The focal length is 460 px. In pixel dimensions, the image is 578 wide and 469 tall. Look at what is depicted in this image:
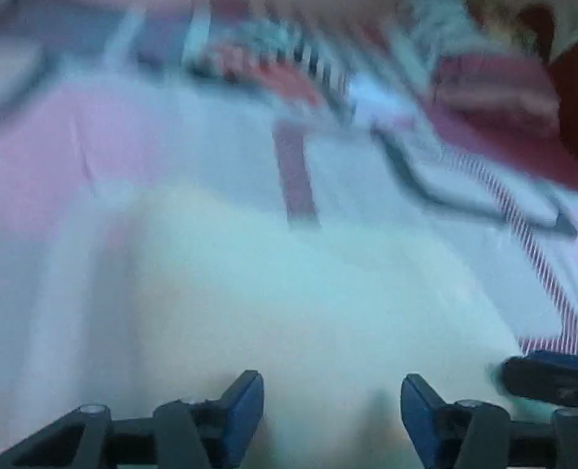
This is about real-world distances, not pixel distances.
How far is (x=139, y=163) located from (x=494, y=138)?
1.290 m

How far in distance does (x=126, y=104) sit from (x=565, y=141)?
168.3 centimetres

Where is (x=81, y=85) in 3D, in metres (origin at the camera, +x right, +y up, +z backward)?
(-0.179, 0.130, -0.355)

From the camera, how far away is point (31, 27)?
1033mm

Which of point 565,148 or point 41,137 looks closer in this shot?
point 41,137

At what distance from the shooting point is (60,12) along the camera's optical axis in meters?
1.143

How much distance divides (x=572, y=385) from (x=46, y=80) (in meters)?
0.423

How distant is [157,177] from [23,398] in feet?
0.571

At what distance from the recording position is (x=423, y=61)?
1.426 m

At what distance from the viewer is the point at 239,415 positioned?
0.369 feet

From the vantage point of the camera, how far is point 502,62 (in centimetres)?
129.5

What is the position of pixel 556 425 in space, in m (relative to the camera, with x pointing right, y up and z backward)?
(0.058, -0.041, -0.083)

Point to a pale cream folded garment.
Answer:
(297, 301)

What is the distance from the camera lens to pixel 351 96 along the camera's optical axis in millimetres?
1093

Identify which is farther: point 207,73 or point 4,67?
point 207,73

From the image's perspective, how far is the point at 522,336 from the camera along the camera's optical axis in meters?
0.298

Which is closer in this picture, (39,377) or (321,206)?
(39,377)

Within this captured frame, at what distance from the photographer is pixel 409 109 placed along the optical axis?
116.1cm
